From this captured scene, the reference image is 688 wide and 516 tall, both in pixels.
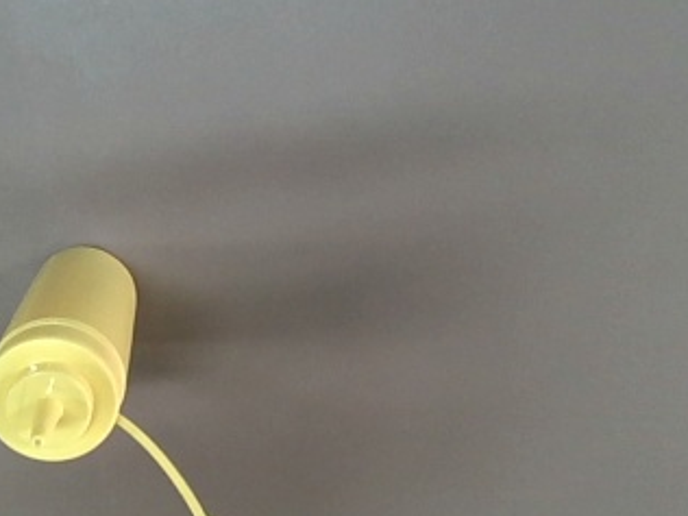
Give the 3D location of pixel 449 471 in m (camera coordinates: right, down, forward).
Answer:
(0.072, 0.148, 0.589)

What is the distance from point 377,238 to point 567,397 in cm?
17.5

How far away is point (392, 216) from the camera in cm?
53.3

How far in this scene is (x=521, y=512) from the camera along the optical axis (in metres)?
0.61

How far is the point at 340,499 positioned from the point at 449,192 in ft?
0.73

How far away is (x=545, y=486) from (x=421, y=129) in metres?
0.27

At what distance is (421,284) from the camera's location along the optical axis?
21.57 inches

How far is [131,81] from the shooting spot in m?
0.48

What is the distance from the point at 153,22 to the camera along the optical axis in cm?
47.9

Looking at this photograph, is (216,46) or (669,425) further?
(669,425)

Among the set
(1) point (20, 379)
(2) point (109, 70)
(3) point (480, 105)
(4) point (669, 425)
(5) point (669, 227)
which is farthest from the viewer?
(4) point (669, 425)

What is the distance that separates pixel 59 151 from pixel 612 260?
13.87 inches

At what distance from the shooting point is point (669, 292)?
578mm

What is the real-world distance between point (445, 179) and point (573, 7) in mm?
120

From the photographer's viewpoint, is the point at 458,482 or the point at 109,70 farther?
the point at 458,482

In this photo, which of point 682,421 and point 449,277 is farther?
point 682,421

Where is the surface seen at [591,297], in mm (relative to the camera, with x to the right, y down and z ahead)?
(157, 26, 569)

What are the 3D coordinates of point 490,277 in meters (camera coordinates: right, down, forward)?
(0.092, 0.013, 0.555)

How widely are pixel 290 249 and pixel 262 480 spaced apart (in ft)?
0.54

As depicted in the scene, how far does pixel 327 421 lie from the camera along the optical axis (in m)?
0.56

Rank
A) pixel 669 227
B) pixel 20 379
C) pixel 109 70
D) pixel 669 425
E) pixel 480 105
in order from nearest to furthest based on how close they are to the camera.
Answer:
1. pixel 20 379
2. pixel 109 70
3. pixel 480 105
4. pixel 669 227
5. pixel 669 425

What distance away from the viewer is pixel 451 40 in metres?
0.51

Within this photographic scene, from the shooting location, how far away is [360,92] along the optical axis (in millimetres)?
509
